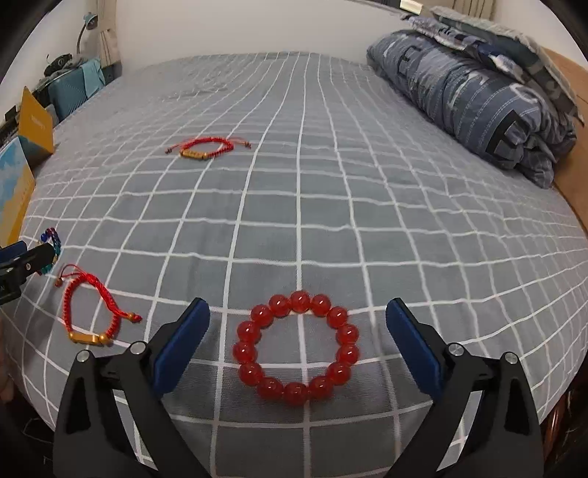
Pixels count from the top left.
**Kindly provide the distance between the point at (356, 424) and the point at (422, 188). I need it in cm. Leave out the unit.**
24.8

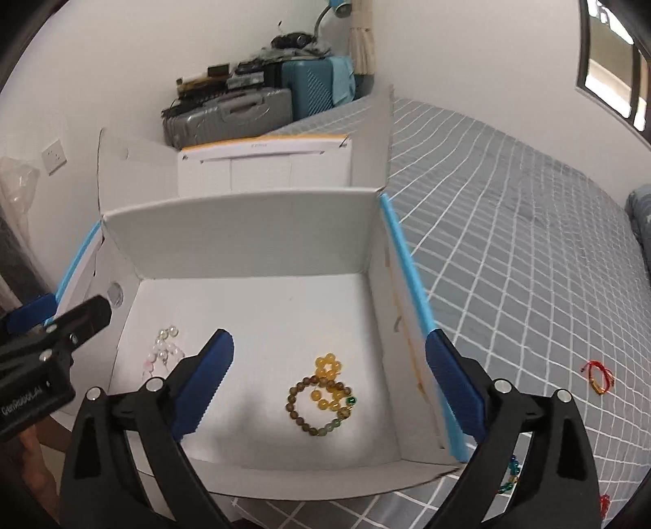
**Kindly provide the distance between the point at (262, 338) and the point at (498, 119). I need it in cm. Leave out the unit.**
119.8

